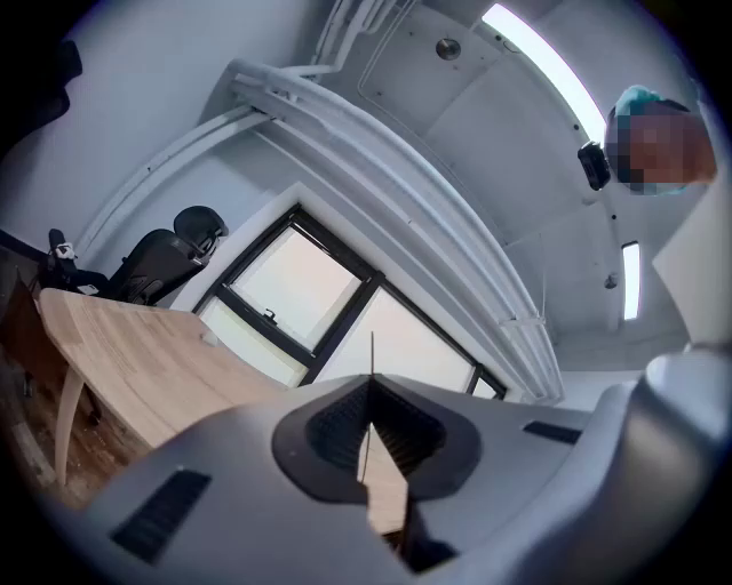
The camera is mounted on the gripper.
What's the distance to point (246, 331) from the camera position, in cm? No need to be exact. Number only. 102
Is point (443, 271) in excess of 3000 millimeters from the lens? no
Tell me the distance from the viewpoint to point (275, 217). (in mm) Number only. 1106
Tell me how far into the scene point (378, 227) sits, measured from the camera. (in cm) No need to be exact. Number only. 122
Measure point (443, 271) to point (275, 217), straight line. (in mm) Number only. 1352
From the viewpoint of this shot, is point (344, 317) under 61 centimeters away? no
